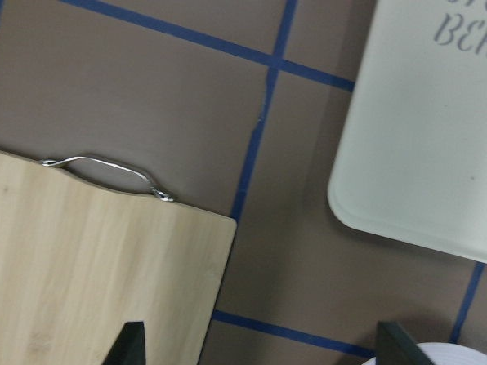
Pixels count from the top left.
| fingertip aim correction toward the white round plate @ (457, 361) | right 19.3 cm; down 11.0 cm |
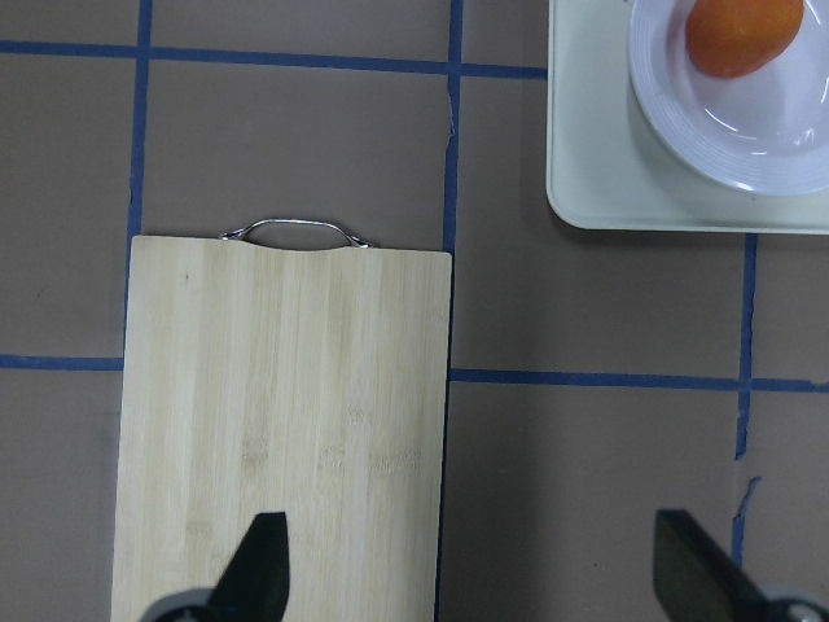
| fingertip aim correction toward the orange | right 20.8 cm; up 22.3 cm |
